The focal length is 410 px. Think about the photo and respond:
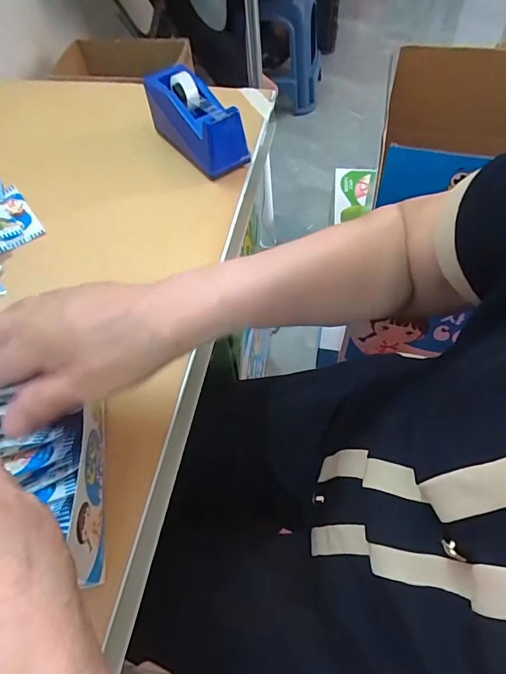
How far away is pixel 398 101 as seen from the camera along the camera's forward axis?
1.805 ft

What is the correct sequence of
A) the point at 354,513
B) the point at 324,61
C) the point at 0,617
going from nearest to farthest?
the point at 0,617 < the point at 354,513 < the point at 324,61

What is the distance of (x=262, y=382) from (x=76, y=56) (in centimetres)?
142.3

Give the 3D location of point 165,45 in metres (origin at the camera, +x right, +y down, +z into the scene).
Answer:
(-0.271, -0.904, 1.261)

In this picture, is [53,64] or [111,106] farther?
[53,64]

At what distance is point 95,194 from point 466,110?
517 millimetres

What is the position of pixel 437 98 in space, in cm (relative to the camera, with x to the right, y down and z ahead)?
(24.9, -32.2, 55.0)

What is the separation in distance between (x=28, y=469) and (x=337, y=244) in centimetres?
26.3

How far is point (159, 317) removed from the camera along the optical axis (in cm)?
22.9

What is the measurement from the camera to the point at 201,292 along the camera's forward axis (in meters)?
0.244

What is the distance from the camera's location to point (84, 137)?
0.554 metres

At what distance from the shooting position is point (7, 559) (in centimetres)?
15.8

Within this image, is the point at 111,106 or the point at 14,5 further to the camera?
the point at 14,5

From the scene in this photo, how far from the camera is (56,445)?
26.4 centimetres

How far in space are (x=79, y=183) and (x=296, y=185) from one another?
1009 millimetres

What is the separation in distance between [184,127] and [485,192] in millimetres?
365

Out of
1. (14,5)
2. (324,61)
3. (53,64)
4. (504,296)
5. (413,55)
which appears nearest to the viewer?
(504,296)

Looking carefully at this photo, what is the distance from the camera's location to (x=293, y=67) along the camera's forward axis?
1.582 meters

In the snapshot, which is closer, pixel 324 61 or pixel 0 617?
pixel 0 617

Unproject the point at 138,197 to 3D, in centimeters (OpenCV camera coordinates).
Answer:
(-15.0, -18.3, 53.2)

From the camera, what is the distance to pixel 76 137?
0.564m

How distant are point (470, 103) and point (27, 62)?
5.124ft

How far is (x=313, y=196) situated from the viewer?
1443 millimetres
